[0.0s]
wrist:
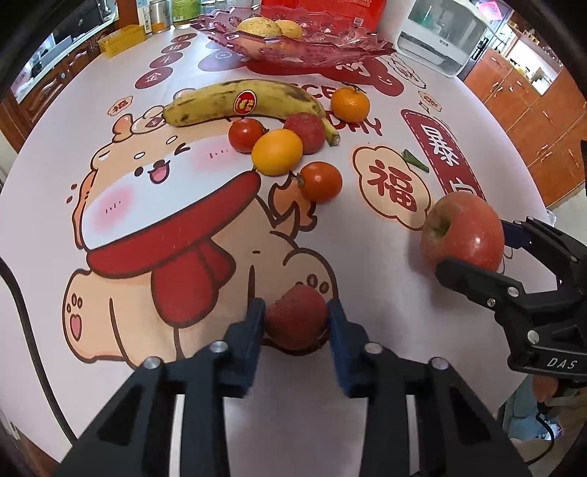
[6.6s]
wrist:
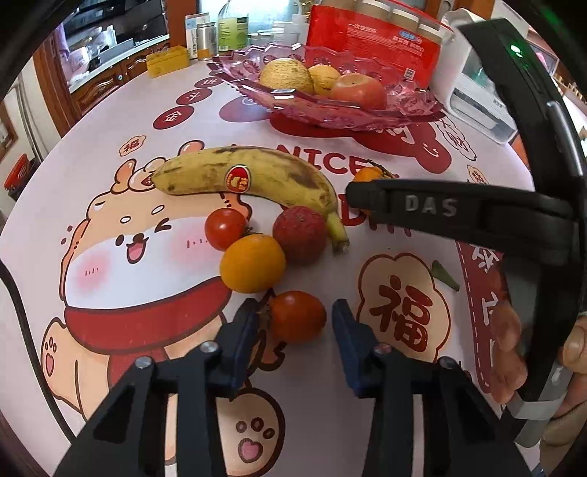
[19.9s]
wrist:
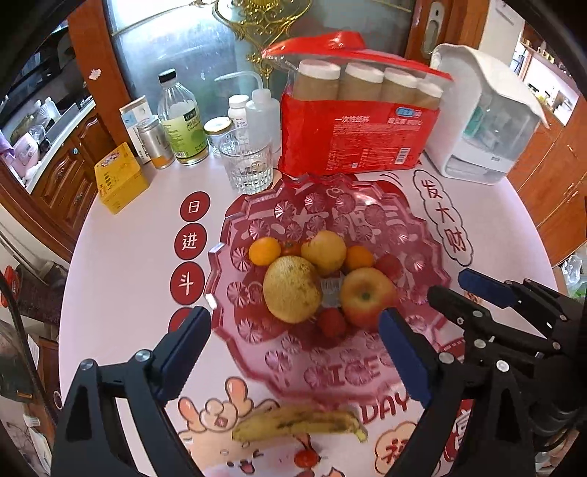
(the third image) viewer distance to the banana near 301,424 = 7 inches.
